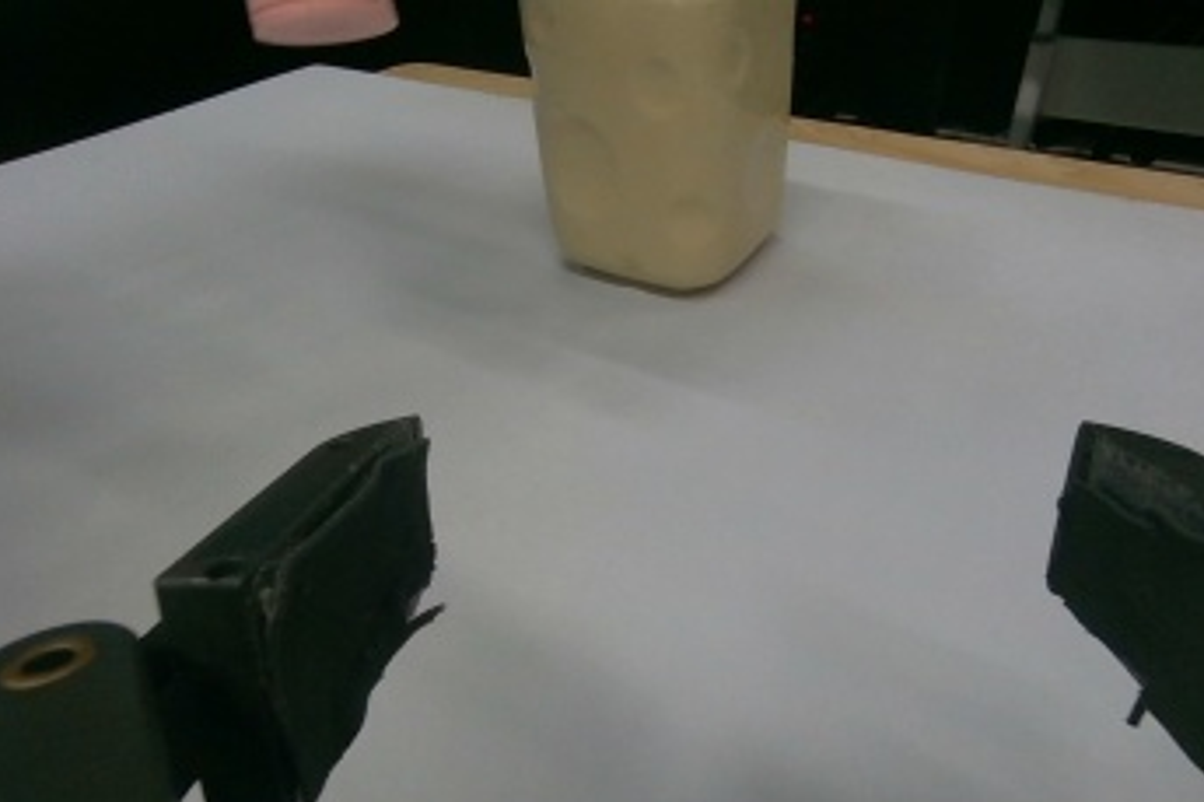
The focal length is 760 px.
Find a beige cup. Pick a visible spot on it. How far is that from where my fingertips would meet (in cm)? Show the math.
Where the fingertips would meet: at (724, 463), depth: about 11.2 cm
Beige cup: at (659, 131), depth: about 26.0 cm
Forward = object depth - fingertip depth = 26.0 - 11.2 = 14.8 cm
Right of the fingertips: about -1.0 cm
Down from the fingertips: about -10.5 cm
Distance = sqrt(forward^2 + right^2 + down^2) = sqrt(14.8^2 + (-1.0)^2 + (-10.5)^2) = 18.2 cm
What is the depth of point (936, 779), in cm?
15.5
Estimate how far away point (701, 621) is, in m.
0.188
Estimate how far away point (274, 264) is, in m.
0.347
